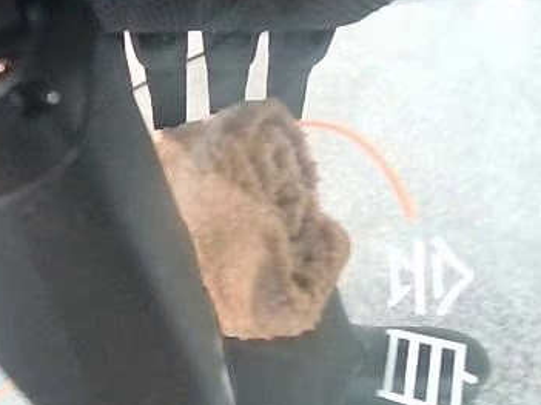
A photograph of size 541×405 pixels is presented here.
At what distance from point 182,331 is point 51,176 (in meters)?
0.040

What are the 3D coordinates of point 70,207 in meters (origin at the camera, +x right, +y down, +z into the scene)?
(-0.025, 0.001, 0.055)

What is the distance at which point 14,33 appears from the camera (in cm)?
4.7

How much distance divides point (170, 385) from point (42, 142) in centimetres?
5.3

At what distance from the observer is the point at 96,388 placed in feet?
0.247

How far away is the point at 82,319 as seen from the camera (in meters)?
0.065

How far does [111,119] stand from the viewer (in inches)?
2.27

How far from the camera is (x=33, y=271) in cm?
5.7

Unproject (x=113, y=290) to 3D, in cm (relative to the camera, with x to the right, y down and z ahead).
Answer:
(-2.3, 1.3, 6.6)

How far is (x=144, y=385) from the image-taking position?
80 mm

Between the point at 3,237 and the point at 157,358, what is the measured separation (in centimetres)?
3.6

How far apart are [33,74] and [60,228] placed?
0.065ft

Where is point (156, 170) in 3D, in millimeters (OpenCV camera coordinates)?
(-18, -5, 72)

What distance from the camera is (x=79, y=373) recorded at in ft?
0.235

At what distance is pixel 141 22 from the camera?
64 mm

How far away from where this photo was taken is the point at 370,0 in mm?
68
